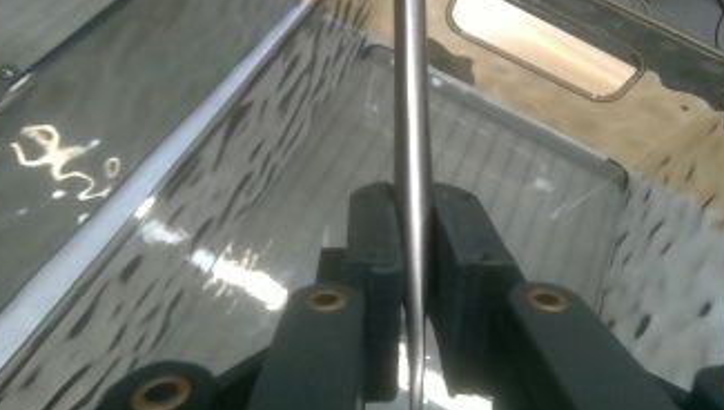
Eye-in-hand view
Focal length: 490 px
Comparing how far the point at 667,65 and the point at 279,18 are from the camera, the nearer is the point at 667,65.
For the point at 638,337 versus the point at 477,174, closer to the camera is the point at 638,337.
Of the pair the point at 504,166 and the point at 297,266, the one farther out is the point at 504,166.
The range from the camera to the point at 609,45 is 19.0 centimeters.
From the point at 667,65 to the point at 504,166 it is 7.8 centimeters.
